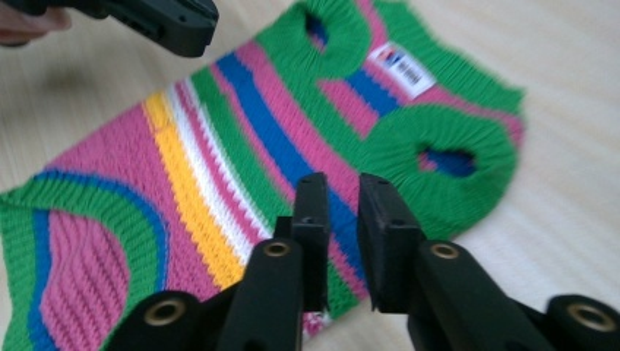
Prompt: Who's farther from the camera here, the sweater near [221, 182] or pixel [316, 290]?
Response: The sweater near [221, 182]

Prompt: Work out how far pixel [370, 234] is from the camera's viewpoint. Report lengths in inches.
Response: 3.4 in

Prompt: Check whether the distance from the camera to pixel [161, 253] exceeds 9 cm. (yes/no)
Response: Yes

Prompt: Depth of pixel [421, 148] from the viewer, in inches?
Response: 5.9 in

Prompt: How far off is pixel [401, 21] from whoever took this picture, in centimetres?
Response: 18.2 cm

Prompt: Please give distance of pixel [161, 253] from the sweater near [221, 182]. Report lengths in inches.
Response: 1.7 in

